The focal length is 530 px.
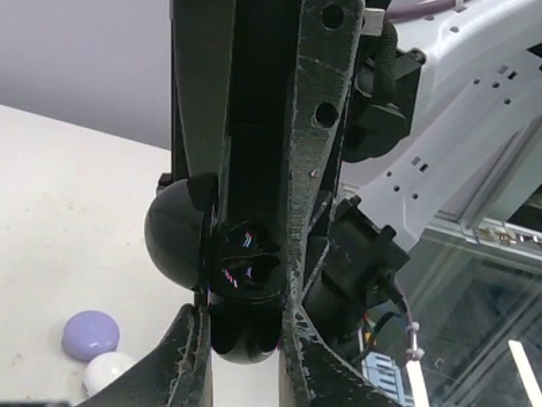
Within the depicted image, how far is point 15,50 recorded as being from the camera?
734 mm

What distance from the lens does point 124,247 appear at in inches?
22.84

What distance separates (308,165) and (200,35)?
50 millimetres

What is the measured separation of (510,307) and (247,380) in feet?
1.375

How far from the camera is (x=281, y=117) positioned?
166 millimetres

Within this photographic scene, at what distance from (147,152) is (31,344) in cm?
36.1

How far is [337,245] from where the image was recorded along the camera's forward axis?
1.621ft

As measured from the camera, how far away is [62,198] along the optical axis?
61.6cm

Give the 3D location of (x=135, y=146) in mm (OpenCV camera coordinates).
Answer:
(-192, -80, 752)

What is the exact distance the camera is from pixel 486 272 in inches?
30.41

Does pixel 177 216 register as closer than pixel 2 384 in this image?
Yes

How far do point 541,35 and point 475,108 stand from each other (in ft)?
0.249

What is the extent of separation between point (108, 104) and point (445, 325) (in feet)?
1.818

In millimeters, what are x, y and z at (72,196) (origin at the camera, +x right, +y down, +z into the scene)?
(-237, -9, 623)

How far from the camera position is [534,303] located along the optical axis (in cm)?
74.8

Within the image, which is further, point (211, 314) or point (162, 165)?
point (162, 165)

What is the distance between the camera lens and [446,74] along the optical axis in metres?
0.361

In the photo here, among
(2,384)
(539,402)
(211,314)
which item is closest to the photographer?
(211,314)

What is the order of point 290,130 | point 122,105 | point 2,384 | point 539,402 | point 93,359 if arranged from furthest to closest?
point 122,105 → point 539,402 → point 93,359 → point 2,384 → point 290,130

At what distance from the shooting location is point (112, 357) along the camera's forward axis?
1.436 feet

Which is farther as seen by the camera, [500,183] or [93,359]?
[500,183]

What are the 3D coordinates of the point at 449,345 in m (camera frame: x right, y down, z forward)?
(0.211, 0.168, 0.618)

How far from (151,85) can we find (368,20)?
0.603 m
